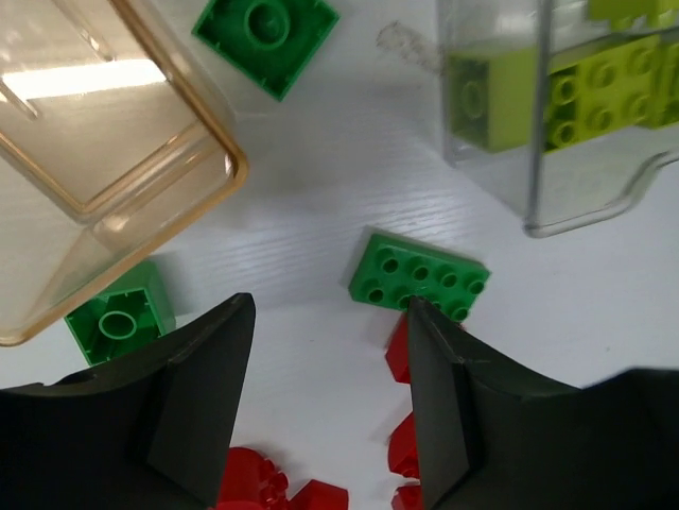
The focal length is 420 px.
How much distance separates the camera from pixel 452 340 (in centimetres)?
9.8

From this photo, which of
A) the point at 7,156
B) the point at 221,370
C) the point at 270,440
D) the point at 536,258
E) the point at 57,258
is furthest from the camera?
the point at 270,440

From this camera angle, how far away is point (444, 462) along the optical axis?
82 millimetres

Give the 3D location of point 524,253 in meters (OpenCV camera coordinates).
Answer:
(0.095, -0.003, 0.213)

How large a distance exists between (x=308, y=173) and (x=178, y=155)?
4.9 centimetres

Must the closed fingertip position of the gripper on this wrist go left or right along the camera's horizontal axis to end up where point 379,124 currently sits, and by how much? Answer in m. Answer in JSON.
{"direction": "right", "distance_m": 0.022}

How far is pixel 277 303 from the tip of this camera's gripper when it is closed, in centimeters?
5.0

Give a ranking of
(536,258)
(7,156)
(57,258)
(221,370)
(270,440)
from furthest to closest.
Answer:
(270,440) → (536,258) → (57,258) → (7,156) → (221,370)

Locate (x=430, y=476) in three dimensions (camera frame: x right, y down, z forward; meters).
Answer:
(0.021, 0.050, 0.096)

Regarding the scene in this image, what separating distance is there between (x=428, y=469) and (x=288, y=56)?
0.122 meters

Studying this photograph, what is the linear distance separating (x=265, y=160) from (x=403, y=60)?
2.52 inches

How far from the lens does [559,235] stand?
0.696 feet

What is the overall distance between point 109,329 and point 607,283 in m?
0.254

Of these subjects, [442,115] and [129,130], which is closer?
[129,130]

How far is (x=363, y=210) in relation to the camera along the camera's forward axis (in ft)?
0.593

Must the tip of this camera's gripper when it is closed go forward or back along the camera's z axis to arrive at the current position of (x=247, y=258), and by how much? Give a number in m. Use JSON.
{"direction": "forward", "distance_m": 0.030}

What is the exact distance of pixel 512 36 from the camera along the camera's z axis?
15.9 centimetres

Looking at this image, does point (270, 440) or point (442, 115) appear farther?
point (270, 440)

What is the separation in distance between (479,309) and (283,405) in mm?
118

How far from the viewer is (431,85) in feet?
0.530

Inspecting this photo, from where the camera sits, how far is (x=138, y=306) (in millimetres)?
157

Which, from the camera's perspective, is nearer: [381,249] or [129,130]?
[129,130]

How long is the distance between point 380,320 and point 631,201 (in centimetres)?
14.3

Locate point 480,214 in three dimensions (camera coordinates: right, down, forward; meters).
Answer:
(0.066, -0.021, 0.195)

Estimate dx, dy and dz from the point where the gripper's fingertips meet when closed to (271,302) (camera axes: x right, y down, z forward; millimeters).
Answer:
(-26, 3, 43)

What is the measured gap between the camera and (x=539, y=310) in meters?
0.236

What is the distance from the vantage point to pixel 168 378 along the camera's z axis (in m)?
0.082
